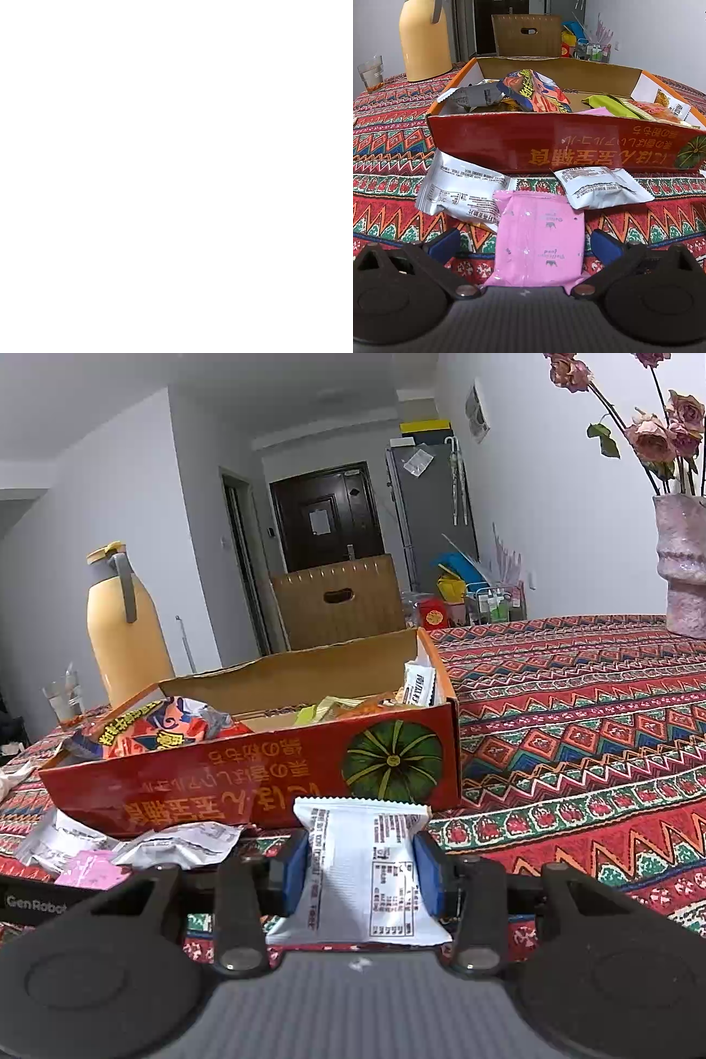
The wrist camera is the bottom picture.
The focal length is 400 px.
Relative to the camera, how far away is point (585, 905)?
0.227ft

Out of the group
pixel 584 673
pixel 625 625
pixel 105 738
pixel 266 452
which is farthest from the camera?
pixel 266 452

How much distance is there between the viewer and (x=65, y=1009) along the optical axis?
0.03 metres

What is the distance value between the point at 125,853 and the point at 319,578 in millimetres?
1156

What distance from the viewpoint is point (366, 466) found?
13.983 ft

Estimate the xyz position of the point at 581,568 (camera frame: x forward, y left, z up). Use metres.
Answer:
(1.190, -0.787, 0.497)

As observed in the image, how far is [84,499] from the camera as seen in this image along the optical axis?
96.68 inches

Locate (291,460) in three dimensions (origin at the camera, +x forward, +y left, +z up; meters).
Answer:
(4.259, 0.752, 3.027)

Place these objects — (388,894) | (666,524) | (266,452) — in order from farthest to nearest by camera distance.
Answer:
(266,452) → (666,524) → (388,894)

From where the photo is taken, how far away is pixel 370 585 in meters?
1.26

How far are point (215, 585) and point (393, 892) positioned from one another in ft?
10.50

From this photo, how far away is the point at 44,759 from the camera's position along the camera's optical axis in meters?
0.54

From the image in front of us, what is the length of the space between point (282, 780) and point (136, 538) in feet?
10.33

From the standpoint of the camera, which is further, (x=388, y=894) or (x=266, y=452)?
(x=266, y=452)

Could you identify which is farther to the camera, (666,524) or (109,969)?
(666,524)

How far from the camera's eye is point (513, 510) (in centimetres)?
179.6

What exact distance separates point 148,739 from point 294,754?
0.14 meters

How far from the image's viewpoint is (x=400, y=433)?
158.97 inches

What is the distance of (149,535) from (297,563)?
7.945ft

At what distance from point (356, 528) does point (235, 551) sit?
1.79 m

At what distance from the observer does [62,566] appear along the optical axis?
266.8 centimetres

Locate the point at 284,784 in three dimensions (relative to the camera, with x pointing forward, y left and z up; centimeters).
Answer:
(23.9, 4.1, -4.7)

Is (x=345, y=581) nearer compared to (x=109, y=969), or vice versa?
(x=109, y=969)
